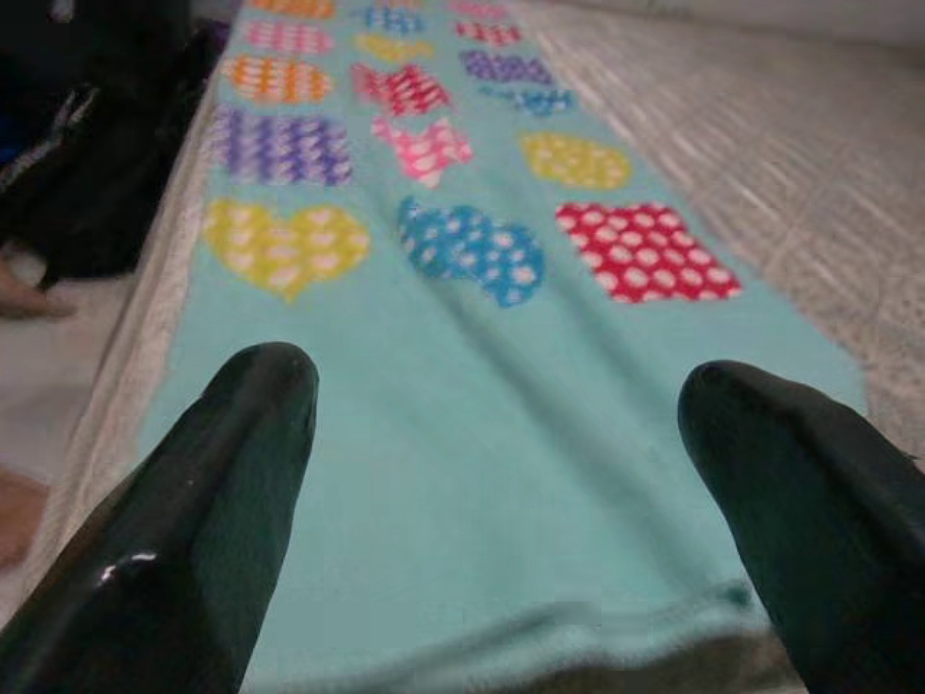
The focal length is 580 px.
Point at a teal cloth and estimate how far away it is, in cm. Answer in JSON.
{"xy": [509, 519], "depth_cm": 27.7}
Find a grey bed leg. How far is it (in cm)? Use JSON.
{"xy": [820, 499], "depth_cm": 6.7}
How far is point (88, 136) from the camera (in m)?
0.931
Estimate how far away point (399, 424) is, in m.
0.312
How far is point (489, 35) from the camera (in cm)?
98.0
